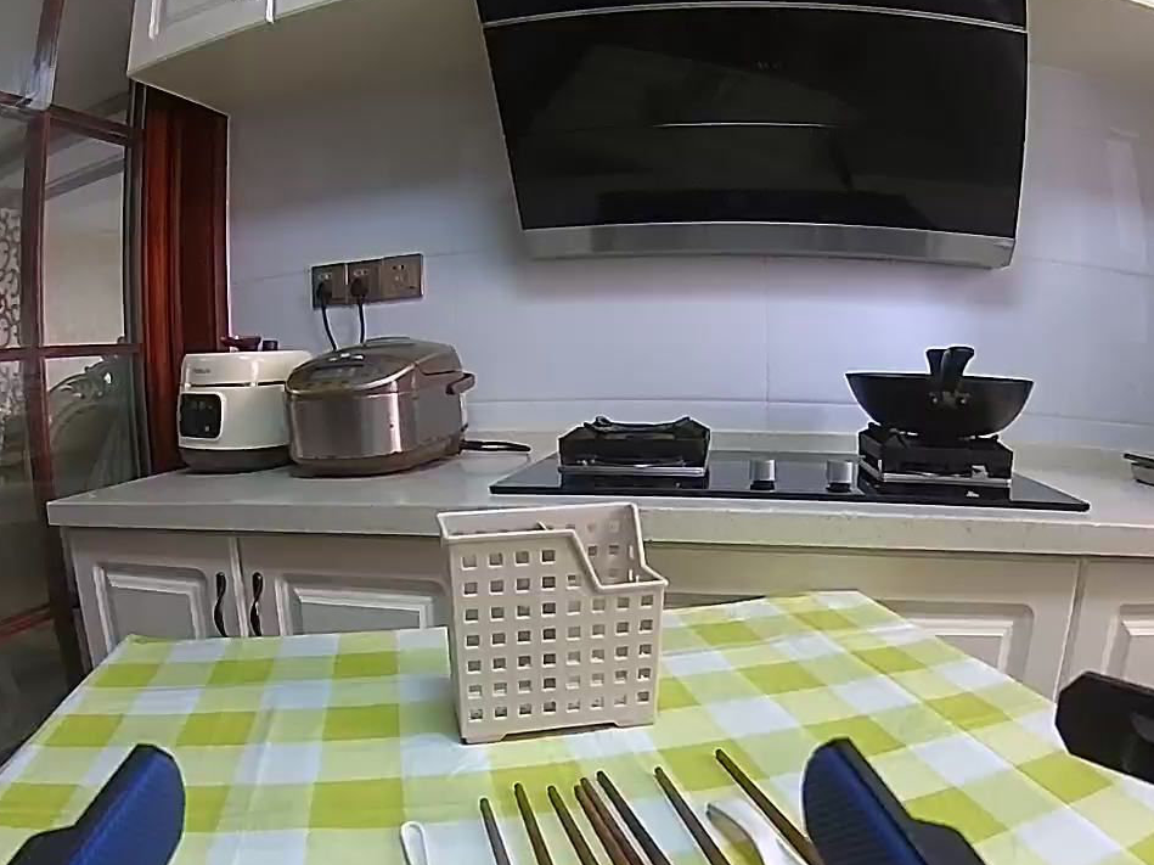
So if the cream perforated utensil basket at <555, 593> were to go to where the silver rice cooker at <378, 406> is, what's that move in the camera's left/right, up/down and forward/back? A rough figure will do.
Left 218 mm, up 241 mm and forward 657 mm

Relative to where the dark wok is in the frame, is the cream perforated utensil basket at <555, 593> up or down?
Down

If the cream perforated utensil basket at <555, 593> were picked up and set down at the dark wok, which way would it have moved across the image: left or right?
Right

Is the width of the cream perforated utensil basket at <555, 593> shorter than 74 mm? (yes/no)
No

If a person carried the dark wok to the cream perforated utensil basket at <555, 593>, would they be moving it farther from the camera or closer to the camera?
Closer

